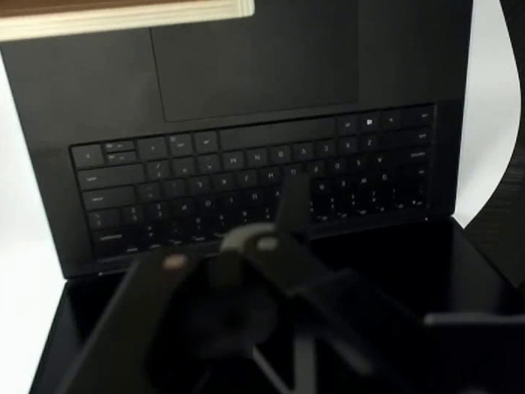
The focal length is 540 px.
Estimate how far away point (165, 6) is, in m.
0.255
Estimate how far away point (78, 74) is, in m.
0.375
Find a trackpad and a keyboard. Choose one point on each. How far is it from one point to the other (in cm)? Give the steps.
Trackpad: at (269, 62), depth ≈ 41.0 cm
Keyboard: at (174, 187), depth ≈ 42.9 cm
Gap in the image plane ≈ 12.4 cm
Depth gap = 42.9 − 41.0 = 1.9 cm
Total distance = √(gap in the image plane² + depth gap²) = √(12.4² + 1.9²) = 12.5 cm
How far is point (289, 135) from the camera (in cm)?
43.9
